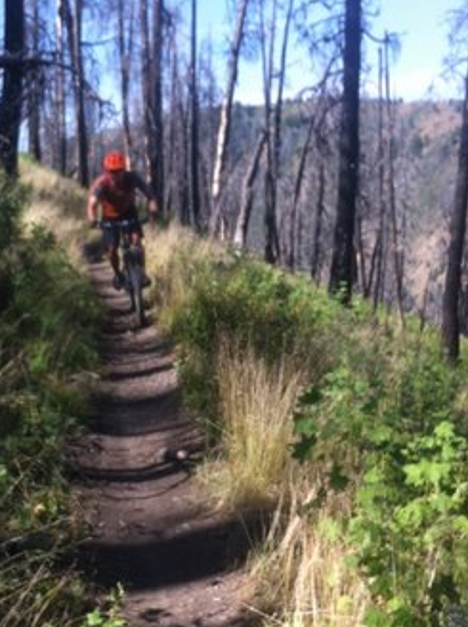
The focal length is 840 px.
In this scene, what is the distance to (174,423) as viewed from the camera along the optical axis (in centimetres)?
658

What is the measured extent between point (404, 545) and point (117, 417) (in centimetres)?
418

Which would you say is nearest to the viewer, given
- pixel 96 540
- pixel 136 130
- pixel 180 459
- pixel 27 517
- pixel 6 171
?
pixel 27 517

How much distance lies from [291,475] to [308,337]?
2.18 meters

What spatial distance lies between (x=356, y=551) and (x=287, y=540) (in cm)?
76

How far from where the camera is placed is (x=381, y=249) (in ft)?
118

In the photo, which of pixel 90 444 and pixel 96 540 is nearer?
pixel 96 540

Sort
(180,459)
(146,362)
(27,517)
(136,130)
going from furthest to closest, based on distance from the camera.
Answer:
(136,130)
(146,362)
(180,459)
(27,517)

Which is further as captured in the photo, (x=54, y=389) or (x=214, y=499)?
(x=54, y=389)

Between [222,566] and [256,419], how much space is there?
97 centimetres

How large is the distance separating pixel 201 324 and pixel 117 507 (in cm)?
276

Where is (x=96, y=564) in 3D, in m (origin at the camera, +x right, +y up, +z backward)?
(-0.72, -1.31, -4.32)

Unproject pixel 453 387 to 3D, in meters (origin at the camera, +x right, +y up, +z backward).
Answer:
(1.73, -0.58, -6.70)

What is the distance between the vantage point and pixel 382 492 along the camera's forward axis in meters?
3.24

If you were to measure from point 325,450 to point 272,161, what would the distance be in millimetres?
26278

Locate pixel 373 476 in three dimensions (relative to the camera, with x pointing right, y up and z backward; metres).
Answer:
(0.54, -0.64, -3.29)

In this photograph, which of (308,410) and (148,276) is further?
(148,276)

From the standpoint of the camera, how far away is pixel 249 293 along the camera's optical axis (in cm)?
775

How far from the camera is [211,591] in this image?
4156 millimetres

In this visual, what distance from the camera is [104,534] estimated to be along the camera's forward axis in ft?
15.6

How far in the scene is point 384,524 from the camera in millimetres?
3118

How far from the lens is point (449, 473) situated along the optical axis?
3.49 metres

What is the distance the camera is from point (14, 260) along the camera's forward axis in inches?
320
